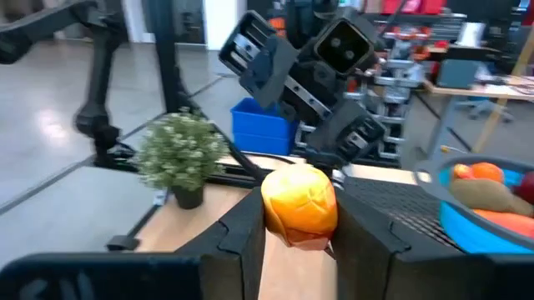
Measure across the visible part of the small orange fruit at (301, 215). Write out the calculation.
Actual size ≈ 2.9 cm
Opposite edges: (294, 164), (306, 249)
Size in the image = sqrt((306 - 294)^2 + (249 - 164)^2) = 86 px
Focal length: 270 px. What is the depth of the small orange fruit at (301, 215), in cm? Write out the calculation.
Depth = focal length * actual size / size in the image = 270 * 2.9 / 86 = 9.1 cm
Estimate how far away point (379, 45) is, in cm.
25.2
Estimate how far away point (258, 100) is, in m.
0.228
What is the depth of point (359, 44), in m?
0.252
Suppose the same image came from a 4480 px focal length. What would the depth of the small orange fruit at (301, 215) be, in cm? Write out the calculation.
Depth = focal length * actual size / size in the image = 4480 * 2.9 / 86 = 151.1 cm
